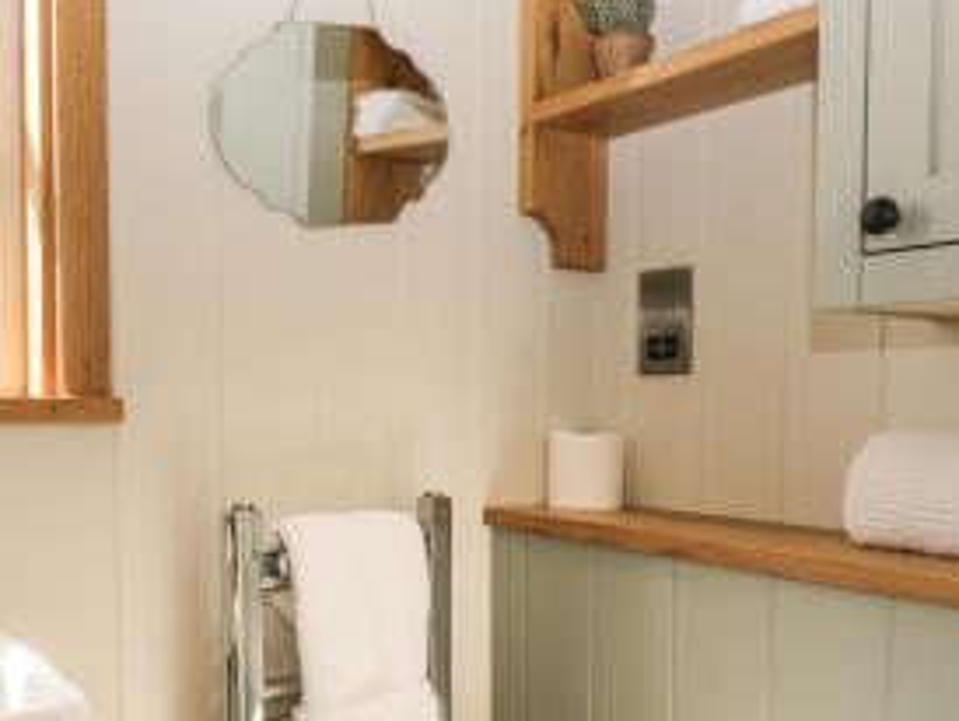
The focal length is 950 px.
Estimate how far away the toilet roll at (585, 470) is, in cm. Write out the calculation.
Endpoints: (585, 430), (585, 512)
Actual size ~ 11.5 cm
Size in the image = 512 - 430 = 82 px
Depth = focal length * actual size / size in the image = 950 * 11.5 / 82 = 133.2 cm
